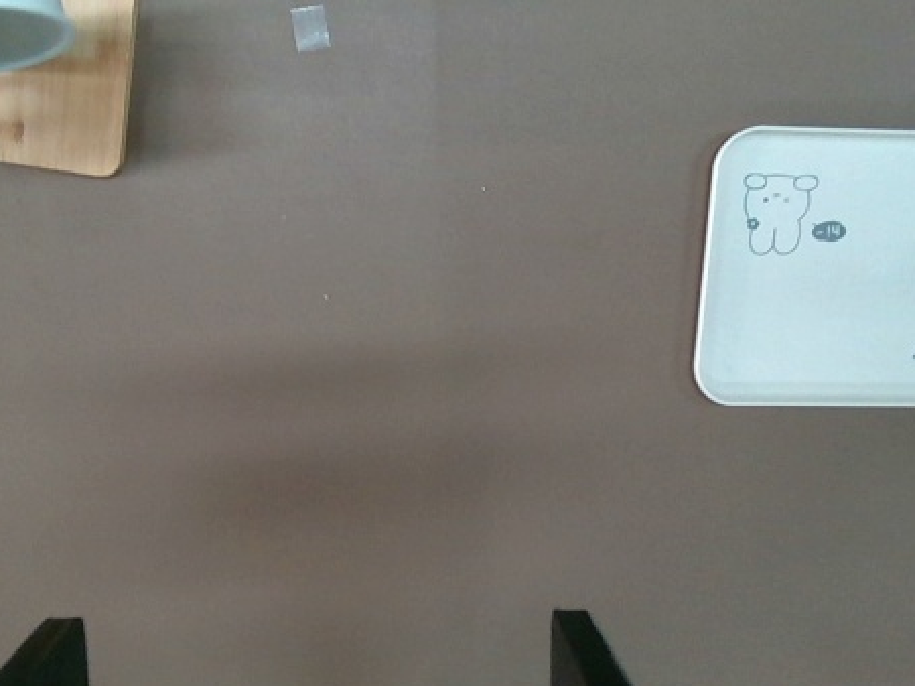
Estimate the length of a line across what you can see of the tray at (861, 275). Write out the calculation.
Physical size ≈ 22.0 cm
Opposite edges: (854, 405), (857, 131)
Apparent size = √((857 - 854)² + (405 - 131)²) = 274 px
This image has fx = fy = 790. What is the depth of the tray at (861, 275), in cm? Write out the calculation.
Distance = focal length · physical size / apparent size = 790 · 22.0 / 274 = 63.4 cm
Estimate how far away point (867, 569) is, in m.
0.675
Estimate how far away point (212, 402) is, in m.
0.621
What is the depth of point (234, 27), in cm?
56.8
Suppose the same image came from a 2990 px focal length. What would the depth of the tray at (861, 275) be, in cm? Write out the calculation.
Distance = focal length · physical size / apparent size = 2990 · 22.0 / 274 = 240.1 cm
